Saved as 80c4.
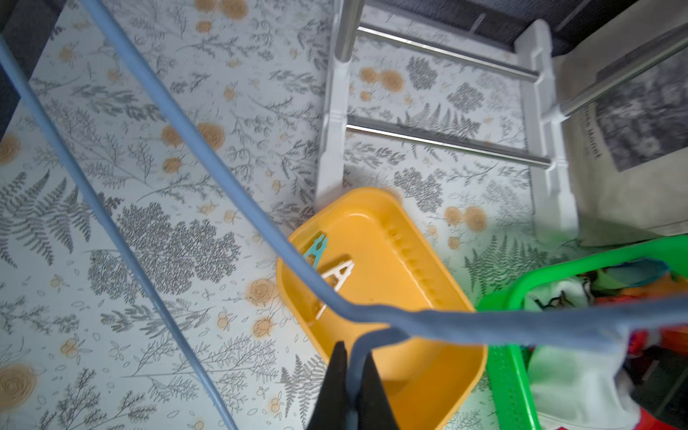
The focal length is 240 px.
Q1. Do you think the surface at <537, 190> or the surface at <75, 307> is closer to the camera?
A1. The surface at <75, 307>.

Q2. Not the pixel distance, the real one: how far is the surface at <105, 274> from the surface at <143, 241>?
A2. Roughly 0.046 m.

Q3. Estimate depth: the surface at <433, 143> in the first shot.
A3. Roughly 0.388 m.

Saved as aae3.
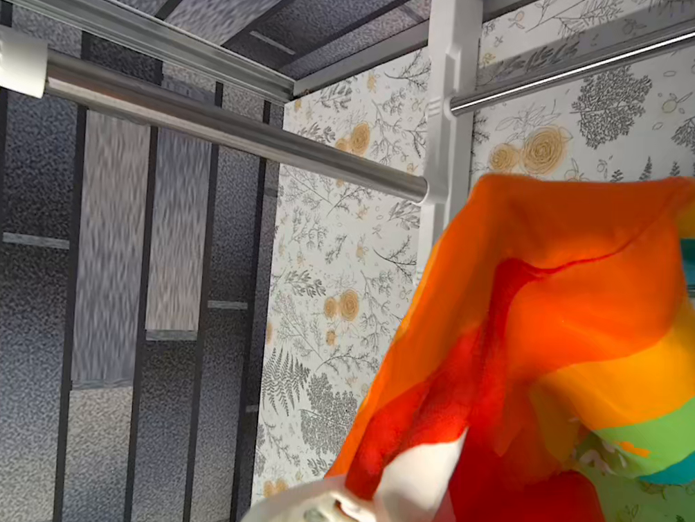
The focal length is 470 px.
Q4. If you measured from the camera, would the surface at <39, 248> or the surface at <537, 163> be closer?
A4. The surface at <537, 163>.

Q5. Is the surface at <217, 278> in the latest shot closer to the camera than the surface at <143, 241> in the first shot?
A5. No.

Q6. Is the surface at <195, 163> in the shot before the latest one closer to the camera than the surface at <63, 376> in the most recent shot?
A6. Yes.

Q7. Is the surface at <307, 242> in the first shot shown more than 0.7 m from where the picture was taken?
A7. No.

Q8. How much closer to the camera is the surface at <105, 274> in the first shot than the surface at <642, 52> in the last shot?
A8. 0.102 m.

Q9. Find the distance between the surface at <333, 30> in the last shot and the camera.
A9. Roughly 0.632 m.

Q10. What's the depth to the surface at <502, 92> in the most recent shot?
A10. Roughly 0.446 m.

